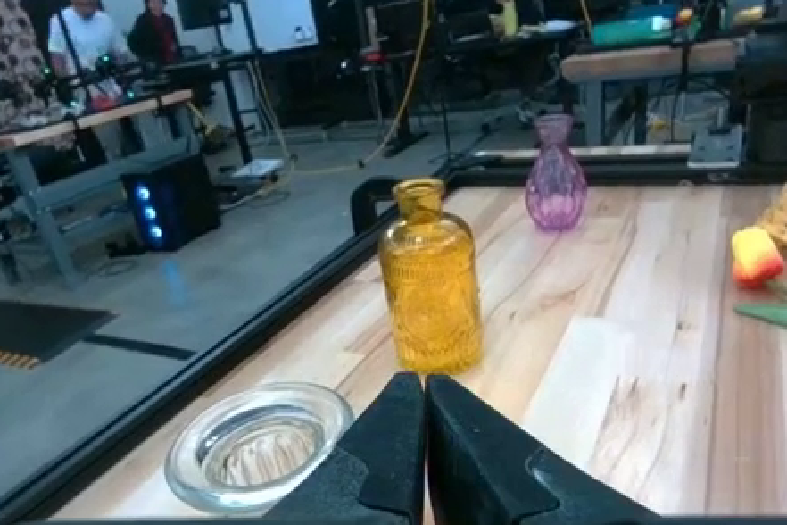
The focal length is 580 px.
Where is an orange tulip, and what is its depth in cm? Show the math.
Pixel: (761, 266)
Opposite edges: (738, 233), (766, 281)
Size in pixels = √((766 − 738)² + (281 − 233)²) = 56 px
Real size ≈ 4.4 cm
Depth = focal length × real size ÷ size in pixels = 580 × 4.4 ÷ 56 = 45.6 cm
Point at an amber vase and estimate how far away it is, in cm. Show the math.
Pixel: (427, 258)
Opposite edges: (385, 280), (475, 272)
Size in pixels = √((475 − 385)² + (280 − 272)²) = 90 px
Real size ≈ 6.0 cm
Depth = focal length × real size ÷ size in pixels = 580 × 6.0 ÷ 90 = 38.7 cm
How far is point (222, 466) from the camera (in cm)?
14.7
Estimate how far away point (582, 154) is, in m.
0.813
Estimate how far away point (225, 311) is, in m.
2.659
